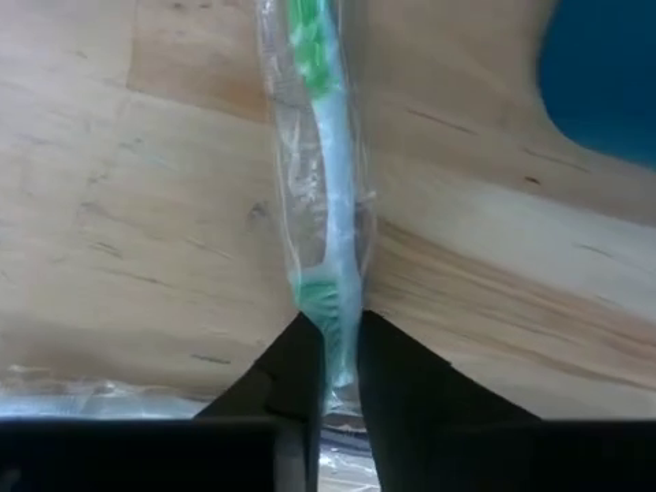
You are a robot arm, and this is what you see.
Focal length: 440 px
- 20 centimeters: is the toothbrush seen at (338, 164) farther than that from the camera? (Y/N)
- N
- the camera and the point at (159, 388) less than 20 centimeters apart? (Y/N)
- Y
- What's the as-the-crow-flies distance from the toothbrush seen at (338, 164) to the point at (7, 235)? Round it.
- approx. 8 centimeters
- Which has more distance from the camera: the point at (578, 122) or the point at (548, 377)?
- the point at (548, 377)
